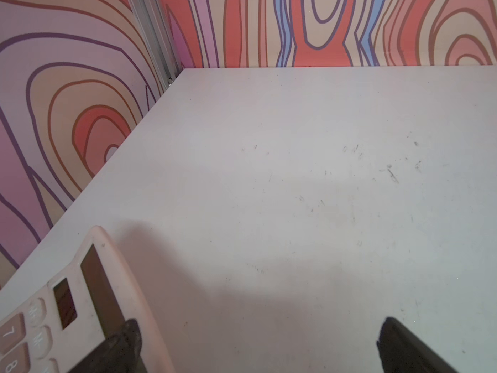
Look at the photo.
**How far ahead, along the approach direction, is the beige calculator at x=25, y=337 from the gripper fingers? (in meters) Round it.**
0.04 meters

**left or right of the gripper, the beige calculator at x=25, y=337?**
Left

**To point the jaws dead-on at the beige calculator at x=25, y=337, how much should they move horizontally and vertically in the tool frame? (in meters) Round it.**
0.14 meters to the left; 0.05 meters down

